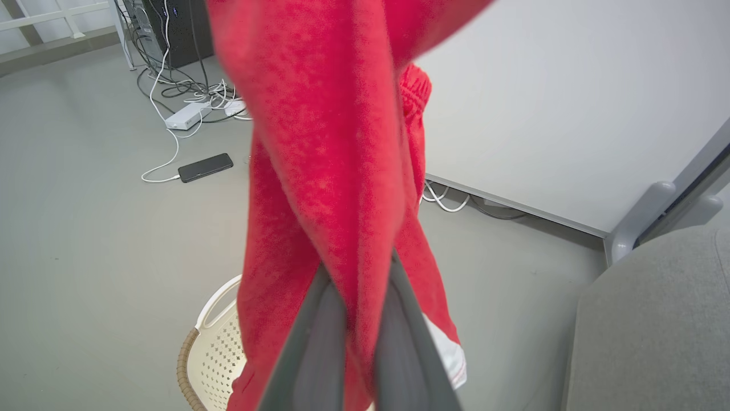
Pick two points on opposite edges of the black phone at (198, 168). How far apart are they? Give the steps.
Real size ~ 16.1 cm
Endpoints: (180, 175), (230, 158)
Apparent size = sqrt((230 - 180)**2 + (175 - 158)**2) = 53 px
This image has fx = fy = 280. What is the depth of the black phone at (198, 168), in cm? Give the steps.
Depth = focal length * real size / apparent size = 280 * 16.1 / 53 = 85.1 cm
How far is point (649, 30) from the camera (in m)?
0.394
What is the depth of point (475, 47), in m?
0.531
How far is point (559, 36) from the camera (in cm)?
45.7
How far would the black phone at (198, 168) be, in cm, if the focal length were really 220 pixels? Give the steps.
Depth = focal length * real size / apparent size = 220 * 16.1 / 53 = 66.8 cm
